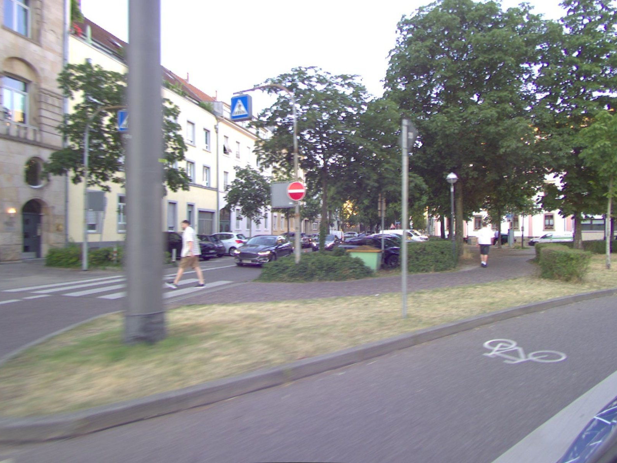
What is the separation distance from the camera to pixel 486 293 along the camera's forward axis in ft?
27.8

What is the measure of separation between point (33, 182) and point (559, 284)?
945 inches

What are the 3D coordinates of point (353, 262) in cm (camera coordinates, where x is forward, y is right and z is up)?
(1242, 145, -98)

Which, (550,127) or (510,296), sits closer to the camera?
(510,296)

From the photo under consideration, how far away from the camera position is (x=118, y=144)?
17.3 m

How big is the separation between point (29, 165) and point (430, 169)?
21420 millimetres

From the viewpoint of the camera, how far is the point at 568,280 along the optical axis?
10.2 meters

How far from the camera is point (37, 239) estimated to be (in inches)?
747

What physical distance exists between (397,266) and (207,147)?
80.3 ft

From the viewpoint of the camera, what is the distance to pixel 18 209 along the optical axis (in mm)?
17512

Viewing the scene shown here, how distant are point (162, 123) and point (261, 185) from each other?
25553mm

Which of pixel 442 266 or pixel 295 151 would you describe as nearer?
pixel 442 266

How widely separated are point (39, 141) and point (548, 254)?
72.0ft

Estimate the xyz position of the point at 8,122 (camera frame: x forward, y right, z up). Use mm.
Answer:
(17166, -13764, 4790)

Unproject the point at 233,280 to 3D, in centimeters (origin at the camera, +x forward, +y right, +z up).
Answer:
(1226, -240, -152)

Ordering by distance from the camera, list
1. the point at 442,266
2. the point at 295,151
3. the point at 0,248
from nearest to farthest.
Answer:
the point at 442,266 < the point at 295,151 < the point at 0,248

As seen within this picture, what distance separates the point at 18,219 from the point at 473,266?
66.2ft

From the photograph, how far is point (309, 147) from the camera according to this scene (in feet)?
46.3

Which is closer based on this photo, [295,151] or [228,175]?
[295,151]

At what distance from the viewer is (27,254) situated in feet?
60.7

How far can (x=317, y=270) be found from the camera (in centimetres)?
1234

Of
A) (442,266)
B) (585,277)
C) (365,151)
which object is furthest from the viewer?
(442,266)

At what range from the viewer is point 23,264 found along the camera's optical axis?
16773mm
